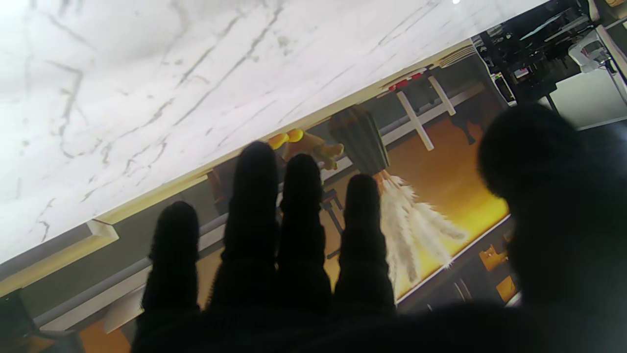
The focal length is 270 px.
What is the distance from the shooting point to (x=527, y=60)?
2.134 meters

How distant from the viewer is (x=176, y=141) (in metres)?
0.239

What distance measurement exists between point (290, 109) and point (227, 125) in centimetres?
8.5

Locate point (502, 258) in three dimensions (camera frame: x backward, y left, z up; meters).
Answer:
(-0.737, -0.552, -0.226)

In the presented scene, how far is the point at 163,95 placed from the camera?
16.4 cm

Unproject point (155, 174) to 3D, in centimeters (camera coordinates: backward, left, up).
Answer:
(-29.5, 16.5, 0.3)

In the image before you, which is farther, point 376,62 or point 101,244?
point 101,244

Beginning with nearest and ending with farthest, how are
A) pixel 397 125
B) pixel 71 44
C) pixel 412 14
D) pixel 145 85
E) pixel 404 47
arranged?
pixel 71 44 < pixel 145 85 < pixel 412 14 < pixel 404 47 < pixel 397 125

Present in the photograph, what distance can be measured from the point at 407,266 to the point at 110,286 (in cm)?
67.9

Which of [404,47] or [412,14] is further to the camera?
[404,47]

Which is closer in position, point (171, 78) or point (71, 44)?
point (71, 44)

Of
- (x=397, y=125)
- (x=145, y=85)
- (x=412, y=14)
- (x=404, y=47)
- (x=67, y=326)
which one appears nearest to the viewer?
(x=145, y=85)

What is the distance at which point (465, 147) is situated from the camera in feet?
2.531

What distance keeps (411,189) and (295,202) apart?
26.70 inches

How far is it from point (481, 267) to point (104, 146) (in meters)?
0.867

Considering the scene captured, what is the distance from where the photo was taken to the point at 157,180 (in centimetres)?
32.4

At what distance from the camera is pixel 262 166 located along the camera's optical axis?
98 millimetres

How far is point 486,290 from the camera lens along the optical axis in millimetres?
719

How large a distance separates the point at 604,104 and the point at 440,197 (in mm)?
2563

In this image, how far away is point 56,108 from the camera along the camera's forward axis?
0.129 metres

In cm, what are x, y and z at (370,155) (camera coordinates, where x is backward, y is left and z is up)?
(-70.8, -17.4, 5.6)

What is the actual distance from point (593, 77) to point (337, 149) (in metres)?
2.745

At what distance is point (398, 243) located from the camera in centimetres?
70.4
